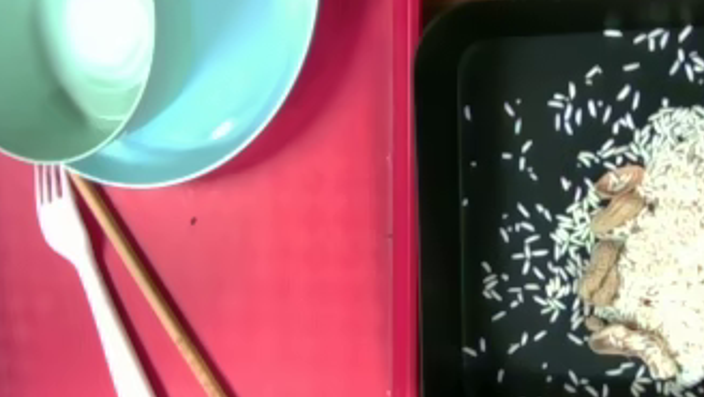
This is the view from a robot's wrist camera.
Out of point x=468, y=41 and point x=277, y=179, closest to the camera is point x=468, y=41.
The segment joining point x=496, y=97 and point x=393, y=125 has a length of 1.8 inches.
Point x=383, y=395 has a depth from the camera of 13.0 inches.
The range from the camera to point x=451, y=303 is 11.9 inches.
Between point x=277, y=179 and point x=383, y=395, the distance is 4.5 inches.
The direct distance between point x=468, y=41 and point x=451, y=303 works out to 4.4 inches.
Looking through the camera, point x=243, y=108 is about 12.9 inches away.
